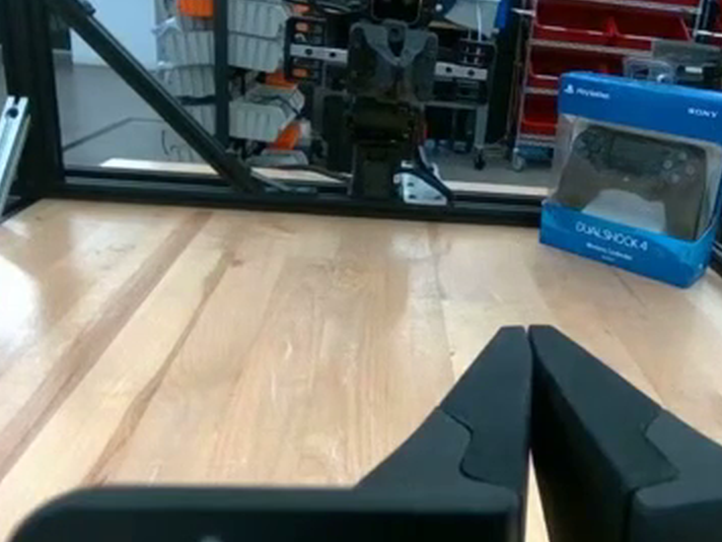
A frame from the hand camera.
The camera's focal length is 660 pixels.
- The blue controller box: how wide?
- Around 16.8 cm.
